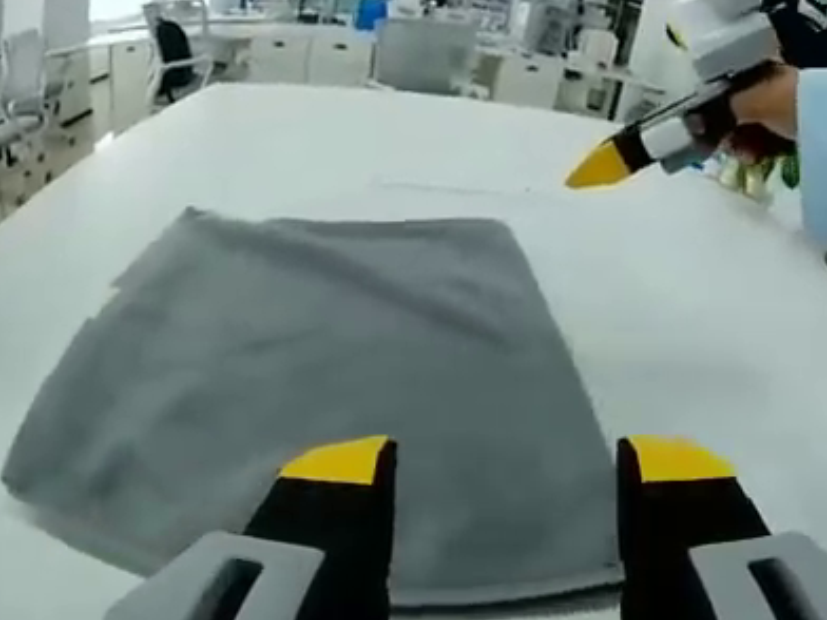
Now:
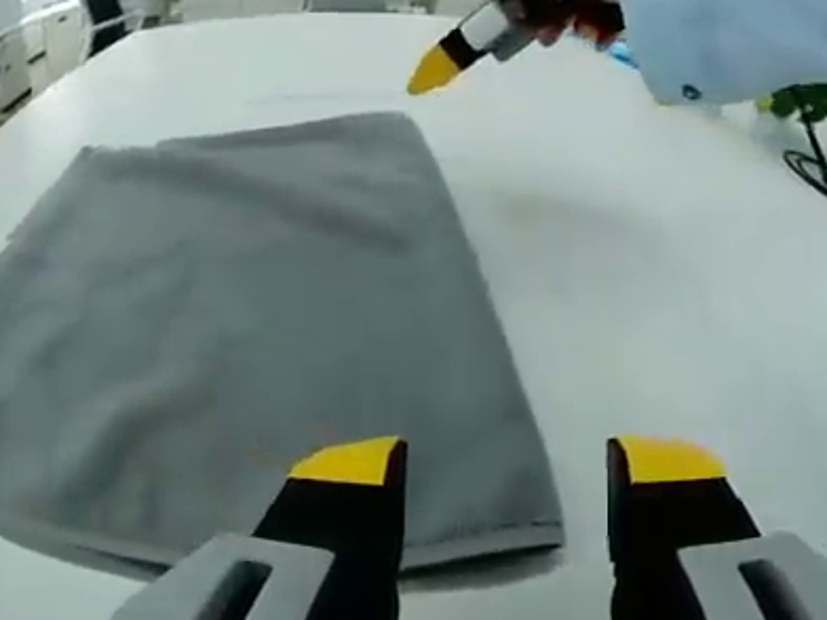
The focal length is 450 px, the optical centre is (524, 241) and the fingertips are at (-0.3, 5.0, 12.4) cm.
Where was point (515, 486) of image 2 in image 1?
[589, 539]
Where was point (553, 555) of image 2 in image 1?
[610, 592]
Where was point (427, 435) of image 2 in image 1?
[516, 499]
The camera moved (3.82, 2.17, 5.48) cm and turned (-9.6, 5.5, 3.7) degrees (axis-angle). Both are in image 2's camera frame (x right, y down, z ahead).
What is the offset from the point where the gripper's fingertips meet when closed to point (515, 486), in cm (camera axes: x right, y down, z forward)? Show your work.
Match in image 1: (589, 539)
Lens distortion: too large to triangulate
Estimated depth ≈ 16.1 cm
Right of the camera ≈ -0.3 cm
Down from the camera ≈ 9.8 cm
From the fingertips = (right, down, depth) − fingertips = (-0.3, 9.8, 16.1) − (-0.3, 5.0, 12.4) = (0.0, 4.8, 3.7) cm
Would closing now pinch that exact spot? no
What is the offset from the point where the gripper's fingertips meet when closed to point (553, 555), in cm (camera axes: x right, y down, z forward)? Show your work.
Match in image 1: (610, 592)
Lens distortion: too large to triangulate
Estimated depth ≈ 13.9 cm
Right of the camera ≈ 1.1 cm
Down from the camera ≈ 11.8 cm
From the fingertips = (right, down, depth) − fingertips = (1.1, 11.8, 13.9) − (-0.3, 5.0, 12.4) = (1.4, 6.8, 1.5) cm
Would closing now pinch that exact spot? no
